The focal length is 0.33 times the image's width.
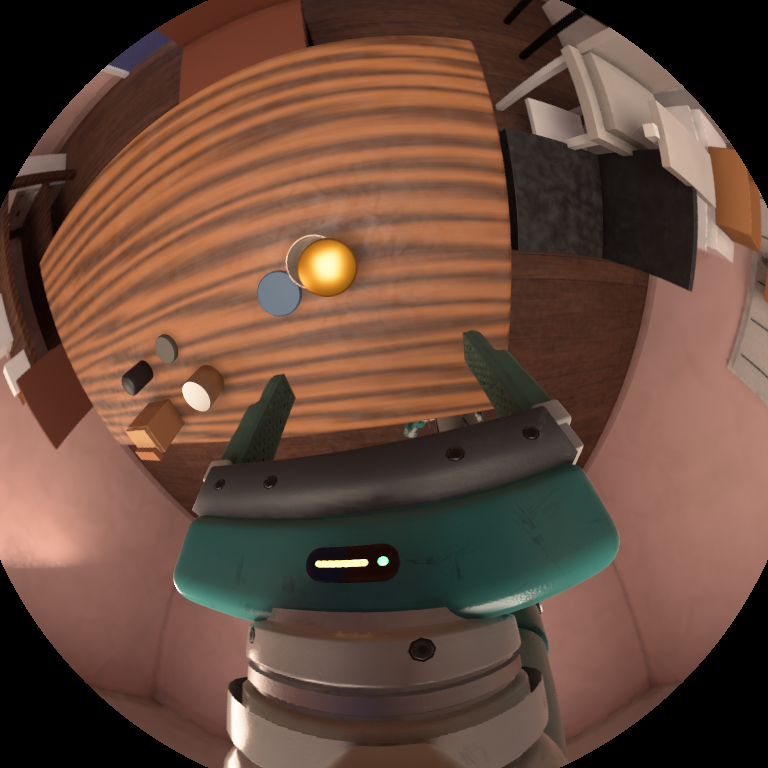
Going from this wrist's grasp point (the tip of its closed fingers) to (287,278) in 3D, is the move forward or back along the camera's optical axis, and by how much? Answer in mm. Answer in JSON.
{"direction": "forward", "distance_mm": 283}

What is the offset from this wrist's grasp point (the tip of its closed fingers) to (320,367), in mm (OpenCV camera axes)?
(-135, -26, 402)

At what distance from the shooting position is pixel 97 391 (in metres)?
0.549

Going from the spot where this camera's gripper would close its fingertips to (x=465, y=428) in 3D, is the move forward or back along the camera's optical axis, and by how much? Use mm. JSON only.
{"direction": "back", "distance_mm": 88}

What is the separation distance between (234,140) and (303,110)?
145 millimetres

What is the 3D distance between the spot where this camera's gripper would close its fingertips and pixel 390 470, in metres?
0.099

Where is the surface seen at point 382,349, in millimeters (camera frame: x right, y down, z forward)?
(-3, -73, 537)

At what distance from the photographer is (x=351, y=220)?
1.283 feet

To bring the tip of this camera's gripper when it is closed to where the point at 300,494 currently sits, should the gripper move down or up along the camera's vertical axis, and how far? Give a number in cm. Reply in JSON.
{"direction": "down", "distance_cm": 3.9}

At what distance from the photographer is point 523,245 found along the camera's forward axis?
664 millimetres

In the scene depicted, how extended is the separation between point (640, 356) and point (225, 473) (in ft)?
8.477

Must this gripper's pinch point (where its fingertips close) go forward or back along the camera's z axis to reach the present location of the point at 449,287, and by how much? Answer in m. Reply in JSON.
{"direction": "forward", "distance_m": 0.315}

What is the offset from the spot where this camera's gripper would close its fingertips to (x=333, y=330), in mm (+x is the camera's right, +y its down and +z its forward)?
(-97, -99, 356)

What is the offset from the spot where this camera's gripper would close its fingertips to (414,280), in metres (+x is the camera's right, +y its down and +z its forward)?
(0.065, -0.188, 0.307)

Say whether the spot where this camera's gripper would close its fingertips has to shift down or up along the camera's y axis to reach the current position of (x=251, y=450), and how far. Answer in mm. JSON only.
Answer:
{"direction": "down", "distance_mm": 40}

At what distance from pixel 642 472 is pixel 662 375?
2.929 ft

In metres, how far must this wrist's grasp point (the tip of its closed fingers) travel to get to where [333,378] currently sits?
0.433

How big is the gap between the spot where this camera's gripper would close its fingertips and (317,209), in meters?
0.394

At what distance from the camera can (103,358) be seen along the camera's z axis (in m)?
0.482

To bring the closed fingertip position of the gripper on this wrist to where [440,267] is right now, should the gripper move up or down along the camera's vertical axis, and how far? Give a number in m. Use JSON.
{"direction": "up", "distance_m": 0.213}
